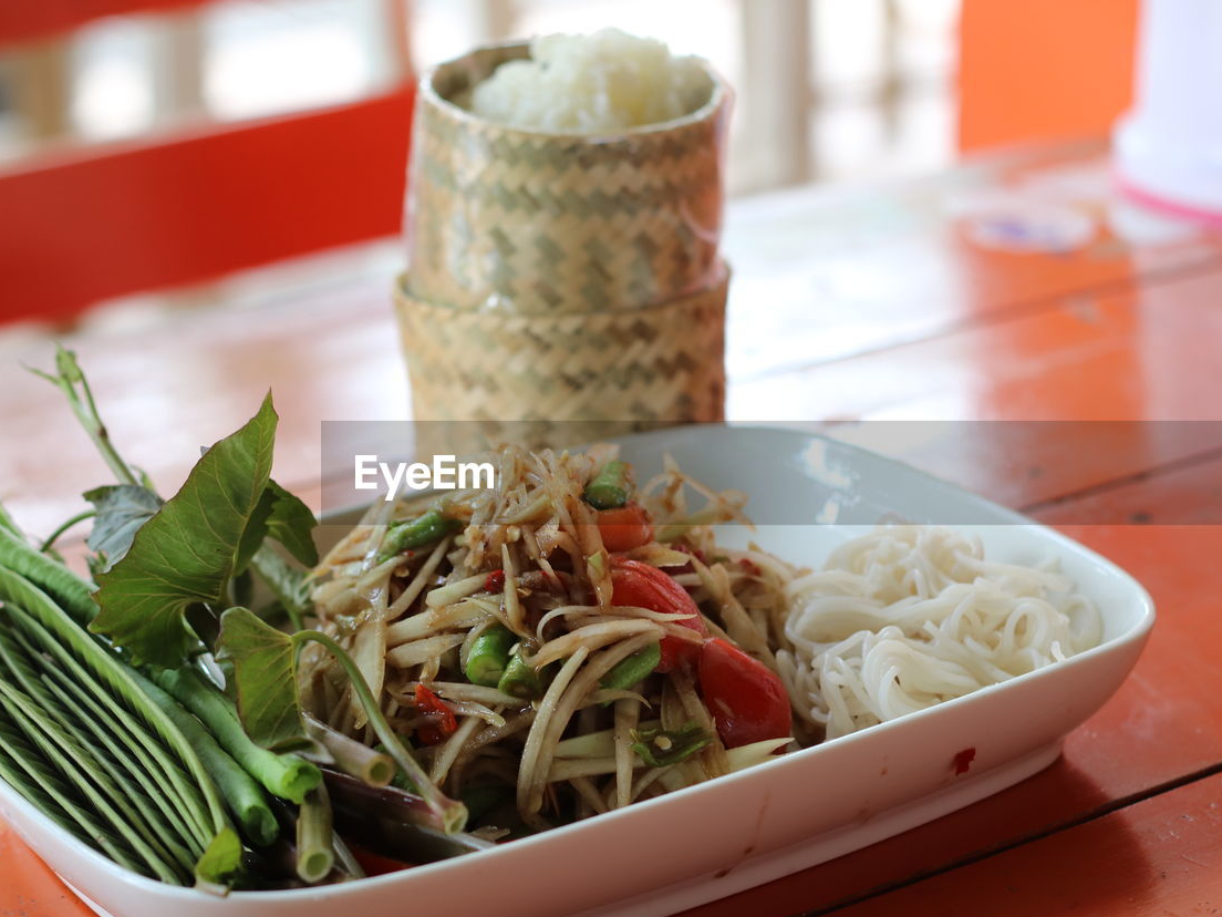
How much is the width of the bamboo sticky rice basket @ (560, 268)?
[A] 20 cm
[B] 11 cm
[B] 11 cm
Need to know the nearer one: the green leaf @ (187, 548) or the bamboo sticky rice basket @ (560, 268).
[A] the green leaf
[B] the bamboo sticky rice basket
[A] the green leaf
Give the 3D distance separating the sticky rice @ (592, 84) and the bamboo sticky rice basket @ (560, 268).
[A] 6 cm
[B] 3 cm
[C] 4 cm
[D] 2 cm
[A] 6 cm
